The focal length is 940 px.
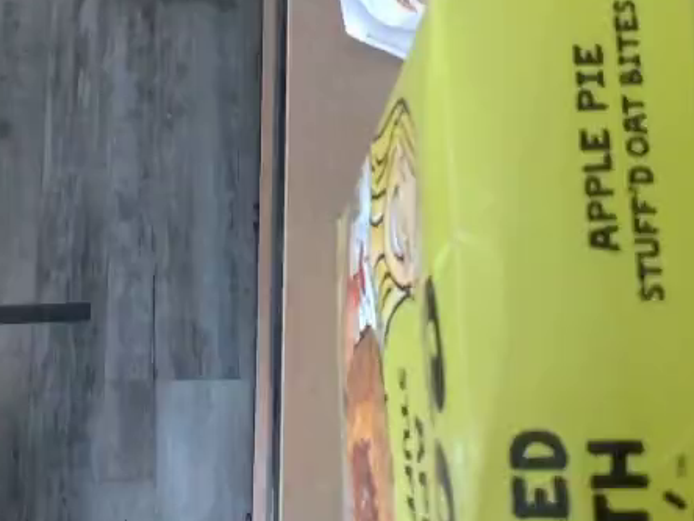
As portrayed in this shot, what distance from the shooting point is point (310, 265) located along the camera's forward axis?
27.2 cm

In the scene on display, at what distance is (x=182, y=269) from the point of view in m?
0.99

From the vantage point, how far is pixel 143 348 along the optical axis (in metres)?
0.97

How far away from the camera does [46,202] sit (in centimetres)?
99.3

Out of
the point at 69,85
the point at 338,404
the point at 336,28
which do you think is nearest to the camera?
the point at 338,404

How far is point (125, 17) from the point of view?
104.3 cm

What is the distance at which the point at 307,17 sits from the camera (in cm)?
28.8

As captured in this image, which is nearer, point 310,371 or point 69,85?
point 310,371

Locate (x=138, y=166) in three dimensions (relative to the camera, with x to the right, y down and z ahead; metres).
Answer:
(-0.224, -0.101, 1.011)

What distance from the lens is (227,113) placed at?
1.03 metres

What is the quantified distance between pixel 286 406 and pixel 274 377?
2.7cm

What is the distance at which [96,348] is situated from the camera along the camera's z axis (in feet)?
3.18

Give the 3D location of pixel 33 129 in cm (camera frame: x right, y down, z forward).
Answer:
(-33.5, -14.0, 100.7)

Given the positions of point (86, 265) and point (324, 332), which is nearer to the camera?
point (324, 332)

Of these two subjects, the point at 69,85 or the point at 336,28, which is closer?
the point at 336,28

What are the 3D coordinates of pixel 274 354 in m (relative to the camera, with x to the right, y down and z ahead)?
(-0.023, 0.030, 0.297)

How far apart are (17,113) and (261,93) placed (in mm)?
265

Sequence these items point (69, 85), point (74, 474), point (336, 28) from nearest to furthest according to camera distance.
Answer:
1. point (336, 28)
2. point (74, 474)
3. point (69, 85)

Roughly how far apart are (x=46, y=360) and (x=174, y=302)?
0.14 m

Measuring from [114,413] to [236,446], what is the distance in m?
0.13

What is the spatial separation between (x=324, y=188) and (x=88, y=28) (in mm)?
840

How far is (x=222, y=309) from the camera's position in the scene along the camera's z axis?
0.99 m

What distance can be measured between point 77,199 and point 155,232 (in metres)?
0.09
